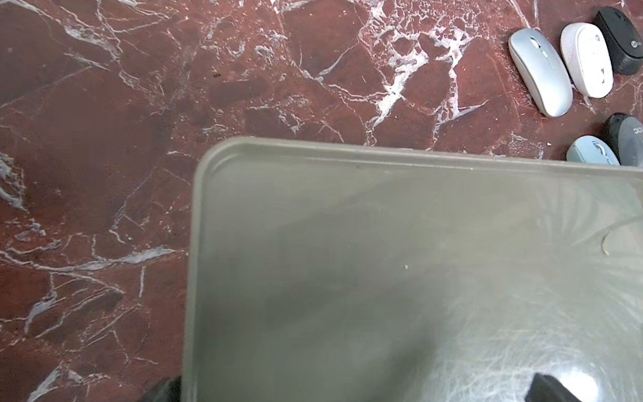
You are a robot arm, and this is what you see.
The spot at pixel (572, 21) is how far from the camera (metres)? 0.458 m.
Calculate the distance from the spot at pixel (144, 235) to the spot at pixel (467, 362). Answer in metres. 0.260 m.
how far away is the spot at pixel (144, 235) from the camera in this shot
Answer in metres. 0.300 m.
